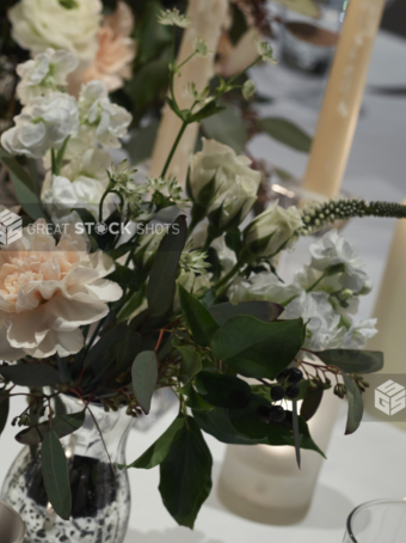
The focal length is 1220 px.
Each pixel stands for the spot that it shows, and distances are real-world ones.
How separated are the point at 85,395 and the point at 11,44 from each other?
1.54 ft

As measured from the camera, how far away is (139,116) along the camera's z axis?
1022 millimetres

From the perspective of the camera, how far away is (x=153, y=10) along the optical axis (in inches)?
38.9

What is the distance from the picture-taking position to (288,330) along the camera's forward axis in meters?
0.56

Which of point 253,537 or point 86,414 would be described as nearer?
point 86,414

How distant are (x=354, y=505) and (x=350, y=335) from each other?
1.09 feet

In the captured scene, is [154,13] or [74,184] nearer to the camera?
[74,184]

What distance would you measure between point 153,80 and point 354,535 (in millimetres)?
453

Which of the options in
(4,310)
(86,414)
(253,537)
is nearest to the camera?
(4,310)

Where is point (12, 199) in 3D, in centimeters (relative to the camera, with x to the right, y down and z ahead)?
(-16, -6, 102)

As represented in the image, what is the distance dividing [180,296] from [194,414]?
0.06 meters

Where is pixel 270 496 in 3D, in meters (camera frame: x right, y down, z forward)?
(0.05, 0.15, 0.85)

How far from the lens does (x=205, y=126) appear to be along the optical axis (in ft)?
3.21

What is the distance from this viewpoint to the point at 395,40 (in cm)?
228

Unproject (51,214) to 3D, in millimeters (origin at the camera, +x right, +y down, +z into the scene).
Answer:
(-75, -28, 604)

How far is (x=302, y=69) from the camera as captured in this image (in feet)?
6.06

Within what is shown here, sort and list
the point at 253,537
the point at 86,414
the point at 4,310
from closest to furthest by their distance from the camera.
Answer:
the point at 4,310 → the point at 86,414 → the point at 253,537

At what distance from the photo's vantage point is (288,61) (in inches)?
73.3

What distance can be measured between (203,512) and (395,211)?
335 millimetres

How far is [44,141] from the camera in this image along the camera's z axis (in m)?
0.59

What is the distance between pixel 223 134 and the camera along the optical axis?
98cm

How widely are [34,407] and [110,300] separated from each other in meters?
0.09
